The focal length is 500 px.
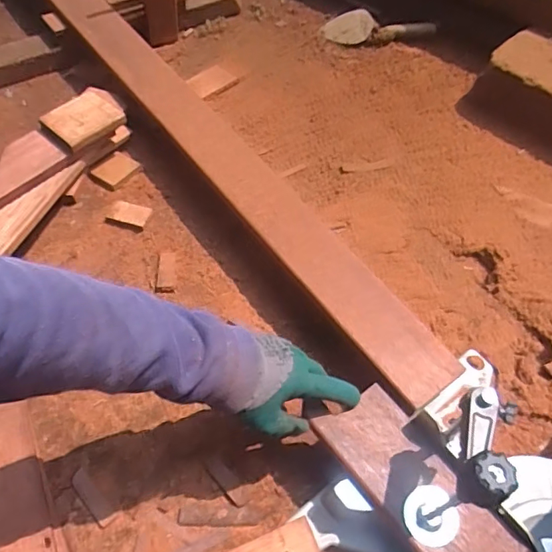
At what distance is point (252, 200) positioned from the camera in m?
0.720

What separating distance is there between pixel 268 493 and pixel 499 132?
2.601ft

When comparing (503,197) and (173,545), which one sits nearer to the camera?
(173,545)

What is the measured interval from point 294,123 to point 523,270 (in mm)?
480

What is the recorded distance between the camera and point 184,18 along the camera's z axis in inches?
43.27

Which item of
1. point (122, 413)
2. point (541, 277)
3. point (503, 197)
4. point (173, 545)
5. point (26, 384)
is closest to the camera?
point (26, 384)

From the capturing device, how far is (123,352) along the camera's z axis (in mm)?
369

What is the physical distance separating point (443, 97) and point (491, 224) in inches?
13.61

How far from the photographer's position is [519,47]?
960 mm

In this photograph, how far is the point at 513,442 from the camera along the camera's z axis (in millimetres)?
615

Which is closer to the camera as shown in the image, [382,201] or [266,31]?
[382,201]

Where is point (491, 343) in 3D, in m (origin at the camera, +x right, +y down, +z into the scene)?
(0.306, 0.095, 0.704)

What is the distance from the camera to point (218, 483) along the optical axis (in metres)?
0.590

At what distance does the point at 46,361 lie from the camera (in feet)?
1.087

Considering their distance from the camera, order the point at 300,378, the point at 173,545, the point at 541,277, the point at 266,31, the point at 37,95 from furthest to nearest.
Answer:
1. the point at 266,31
2. the point at 37,95
3. the point at 541,277
4. the point at 173,545
5. the point at 300,378

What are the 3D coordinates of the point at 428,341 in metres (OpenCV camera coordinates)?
(0.186, 0.080, 0.608)

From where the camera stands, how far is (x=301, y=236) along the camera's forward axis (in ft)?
2.290

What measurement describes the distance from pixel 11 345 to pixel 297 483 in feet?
1.270

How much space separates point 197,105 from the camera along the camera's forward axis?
82.9 cm

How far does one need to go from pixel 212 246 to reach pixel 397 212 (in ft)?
1.014

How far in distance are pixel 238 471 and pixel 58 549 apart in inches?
7.90

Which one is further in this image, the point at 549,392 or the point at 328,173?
the point at 328,173

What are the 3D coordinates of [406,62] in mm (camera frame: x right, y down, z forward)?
(282, -461, 1079)
